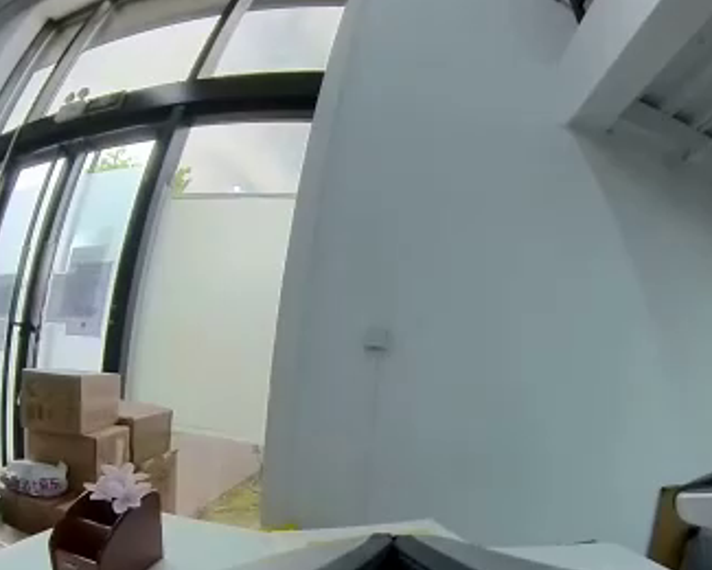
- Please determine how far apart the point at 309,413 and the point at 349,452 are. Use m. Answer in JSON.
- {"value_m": 0.20}
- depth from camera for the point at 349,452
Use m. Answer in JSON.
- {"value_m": 1.05}
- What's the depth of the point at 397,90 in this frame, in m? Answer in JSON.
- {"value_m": 1.53}
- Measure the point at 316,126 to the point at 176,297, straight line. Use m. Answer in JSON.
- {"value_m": 1.06}
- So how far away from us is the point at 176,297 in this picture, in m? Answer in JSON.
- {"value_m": 1.64}
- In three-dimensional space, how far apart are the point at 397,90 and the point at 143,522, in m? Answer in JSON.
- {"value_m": 1.78}
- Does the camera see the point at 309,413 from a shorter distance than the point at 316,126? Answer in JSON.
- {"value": true}
